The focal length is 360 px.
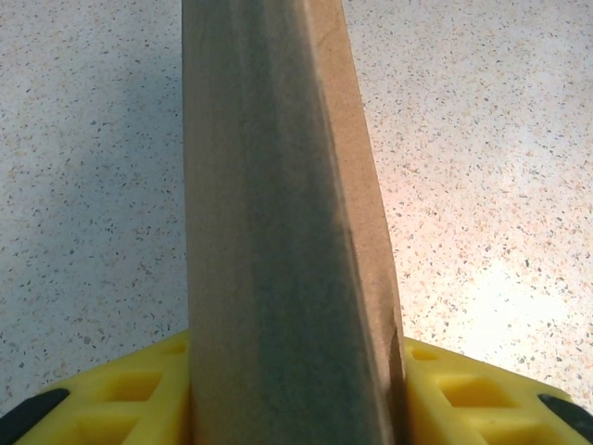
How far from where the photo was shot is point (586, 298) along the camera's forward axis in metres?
0.25

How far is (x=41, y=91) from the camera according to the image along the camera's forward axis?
0.30 meters

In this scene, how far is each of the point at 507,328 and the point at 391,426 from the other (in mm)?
217

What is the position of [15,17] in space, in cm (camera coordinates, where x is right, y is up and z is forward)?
(-26.3, 19.1, 33.5)

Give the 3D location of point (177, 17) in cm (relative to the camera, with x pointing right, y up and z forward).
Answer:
(-11.4, 19.6, 34.2)

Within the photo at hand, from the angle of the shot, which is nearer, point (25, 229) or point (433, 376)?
point (433, 376)

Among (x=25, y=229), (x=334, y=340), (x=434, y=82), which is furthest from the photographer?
(x=434, y=82)

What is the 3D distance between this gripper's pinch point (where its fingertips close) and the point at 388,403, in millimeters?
34

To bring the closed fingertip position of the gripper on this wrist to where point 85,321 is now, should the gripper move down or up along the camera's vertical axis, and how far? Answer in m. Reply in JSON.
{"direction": "down", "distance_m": 0.030}

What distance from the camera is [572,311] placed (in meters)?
0.24

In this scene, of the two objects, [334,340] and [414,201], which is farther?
[414,201]

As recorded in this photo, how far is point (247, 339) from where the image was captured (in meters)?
0.07

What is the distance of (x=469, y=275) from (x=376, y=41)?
0.753 ft

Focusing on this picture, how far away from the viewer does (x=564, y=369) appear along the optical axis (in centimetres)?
22.8

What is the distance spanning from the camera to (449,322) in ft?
0.78

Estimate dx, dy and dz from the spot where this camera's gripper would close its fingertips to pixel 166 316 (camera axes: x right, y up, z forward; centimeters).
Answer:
(-8.6, -2.7, 14.1)

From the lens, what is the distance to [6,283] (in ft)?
0.78

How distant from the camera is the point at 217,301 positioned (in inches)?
2.97

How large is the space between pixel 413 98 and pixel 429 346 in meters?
0.28

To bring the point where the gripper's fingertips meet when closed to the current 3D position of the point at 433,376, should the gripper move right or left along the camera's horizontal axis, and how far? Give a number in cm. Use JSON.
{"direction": "right", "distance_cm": 2.5}

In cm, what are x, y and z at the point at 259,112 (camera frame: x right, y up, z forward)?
(-0.8, 2.3, 7.6)

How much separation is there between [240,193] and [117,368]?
0.04m

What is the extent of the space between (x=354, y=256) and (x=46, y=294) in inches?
9.77

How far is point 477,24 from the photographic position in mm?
351

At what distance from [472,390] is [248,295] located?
0.156 ft

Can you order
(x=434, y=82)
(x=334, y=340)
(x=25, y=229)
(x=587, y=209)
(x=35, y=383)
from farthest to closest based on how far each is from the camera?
(x=434, y=82) → (x=587, y=209) → (x=25, y=229) → (x=35, y=383) → (x=334, y=340)
